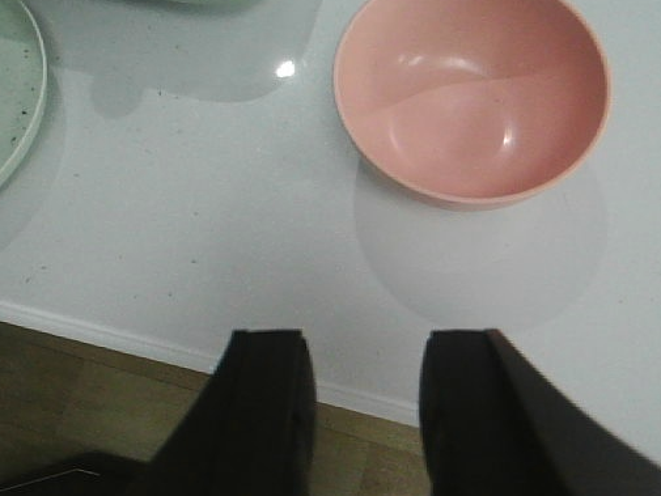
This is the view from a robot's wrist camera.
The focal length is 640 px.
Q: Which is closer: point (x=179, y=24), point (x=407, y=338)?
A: Point (x=407, y=338)
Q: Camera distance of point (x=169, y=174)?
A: 14.2 inches
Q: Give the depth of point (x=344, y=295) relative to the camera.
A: 13.3 inches
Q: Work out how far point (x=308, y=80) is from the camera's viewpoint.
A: 14.9 inches
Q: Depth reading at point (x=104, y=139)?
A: 14.5 inches
